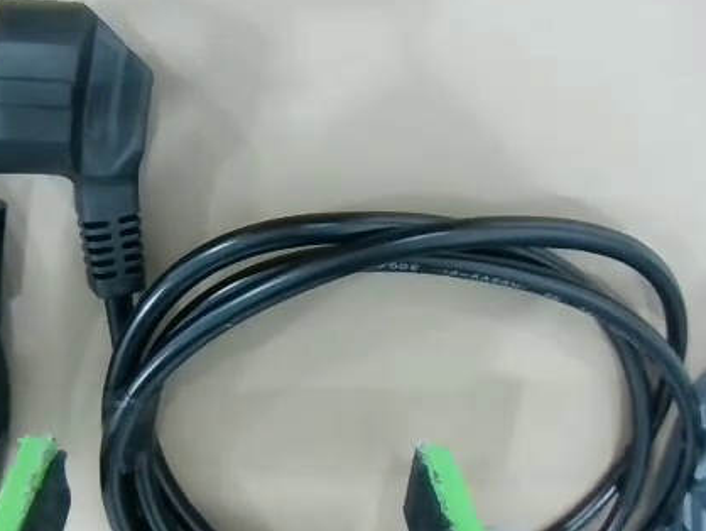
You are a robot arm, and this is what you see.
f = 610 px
* **the point at (186, 234) distance to camera (inches):** 5
* **depth offset the point at (370, 498) relative to the point at (103, 425) (inches):** 1
* **camera depth of the point at (247, 426) (inches):** 6
* **camera depth of the point at (689, 322) (inches):** 6
